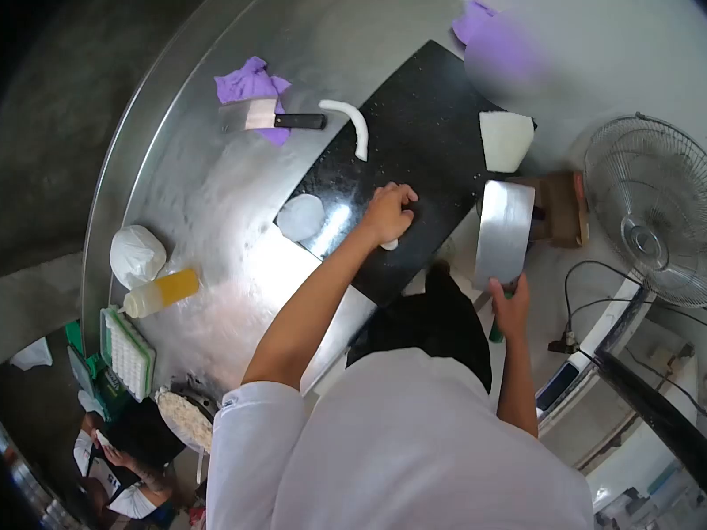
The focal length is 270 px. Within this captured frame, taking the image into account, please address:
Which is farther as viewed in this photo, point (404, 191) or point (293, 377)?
point (404, 191)

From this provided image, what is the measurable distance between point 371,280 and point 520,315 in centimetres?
30.4

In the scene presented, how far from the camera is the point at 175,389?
0.759m

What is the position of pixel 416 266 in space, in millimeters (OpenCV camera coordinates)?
(127, 2, 541)

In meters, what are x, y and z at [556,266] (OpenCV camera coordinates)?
(0.759, -0.004, 0.815)

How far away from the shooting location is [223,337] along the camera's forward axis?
0.680 meters

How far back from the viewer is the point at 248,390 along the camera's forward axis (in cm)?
24.4

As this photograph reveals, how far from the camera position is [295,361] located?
312 millimetres

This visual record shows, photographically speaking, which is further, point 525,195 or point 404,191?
point 404,191

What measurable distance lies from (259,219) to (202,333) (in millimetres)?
387

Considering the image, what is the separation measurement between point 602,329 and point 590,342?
5.5 centimetres

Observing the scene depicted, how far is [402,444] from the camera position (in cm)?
18.8

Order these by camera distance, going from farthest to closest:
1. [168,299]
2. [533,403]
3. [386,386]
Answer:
[168,299] > [533,403] > [386,386]

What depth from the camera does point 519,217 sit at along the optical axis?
0.394 metres

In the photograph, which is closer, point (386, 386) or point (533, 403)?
point (386, 386)

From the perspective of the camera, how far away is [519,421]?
355 millimetres

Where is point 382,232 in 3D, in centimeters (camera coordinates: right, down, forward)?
(4.6, -5.1, 42.2)

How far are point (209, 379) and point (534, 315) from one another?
118.3 cm

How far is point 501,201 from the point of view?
0.402 meters

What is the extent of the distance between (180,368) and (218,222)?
20.80 inches

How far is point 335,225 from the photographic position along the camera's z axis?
0.556 meters

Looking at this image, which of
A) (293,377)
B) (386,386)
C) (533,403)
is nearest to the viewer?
(386,386)

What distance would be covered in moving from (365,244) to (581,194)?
0.845m
